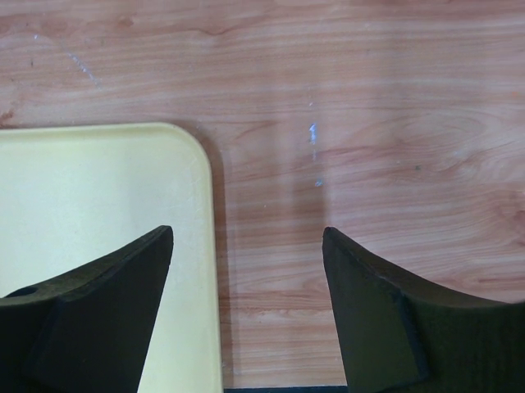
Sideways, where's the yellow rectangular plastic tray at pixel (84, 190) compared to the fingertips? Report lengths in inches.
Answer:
Left: 4.5 in
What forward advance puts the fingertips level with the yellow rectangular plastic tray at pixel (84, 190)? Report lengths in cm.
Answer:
6.2 cm
